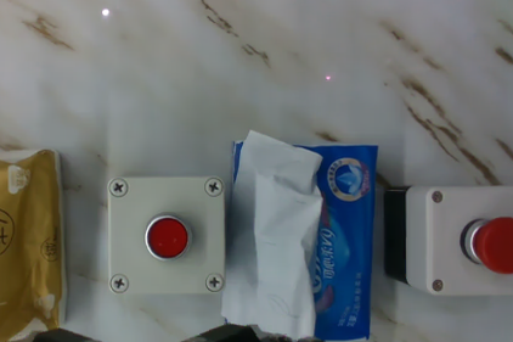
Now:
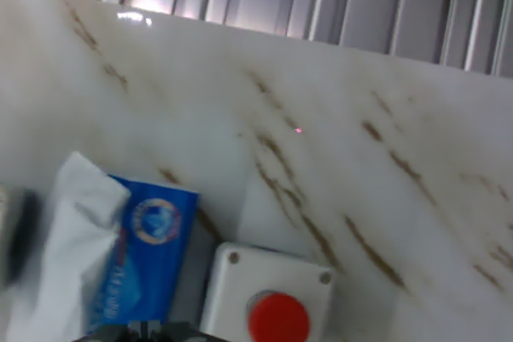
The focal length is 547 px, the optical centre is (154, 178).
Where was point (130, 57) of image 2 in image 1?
[267, 33]
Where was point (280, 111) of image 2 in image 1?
[418, 54]
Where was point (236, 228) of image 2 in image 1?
[402, 173]
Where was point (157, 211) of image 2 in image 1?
[347, 169]
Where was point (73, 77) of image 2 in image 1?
[217, 63]
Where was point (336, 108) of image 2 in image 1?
[468, 41]
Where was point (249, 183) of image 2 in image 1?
[404, 128]
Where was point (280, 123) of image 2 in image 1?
[421, 65]
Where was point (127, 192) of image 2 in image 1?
[319, 157]
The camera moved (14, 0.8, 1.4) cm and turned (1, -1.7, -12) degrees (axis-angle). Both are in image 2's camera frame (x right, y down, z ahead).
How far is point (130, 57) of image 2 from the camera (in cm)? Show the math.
In image 1: (267, 33)
Lens distortion: small
Corrected for the turn = (267, 33) rotated by (-1, 1.7, 12) degrees = (310, 70)
Shift in x = 310 - 130 = 180 px
Pixels from centre = 310 - 154 = 156 px
Depth = (focal length * move right - pixels from centre * move ahead) / shift = (547 * 14 - 156 * 1.4) / 180 = (7658 - 218.4) / 180 = 7439.6 / 180 = 41.3 cm
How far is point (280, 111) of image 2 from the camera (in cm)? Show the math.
In image 1: (418, 54)
Lens distortion: small
Corrected for the turn = (418, 54) rotated by (-1, 1.7, 12) degrees = (457, 122)
Shift in x = 457 - 280 = 177 px
Pixels from centre = 457 - 154 = 303 px
Depth = (focal length * move right - pixels from centre * move ahead) / shift = (547 * 14 - 303 * 1.4) / 177 = (7658 - 424.2) / 177 = 7233.8 / 177 = 40.9 cm
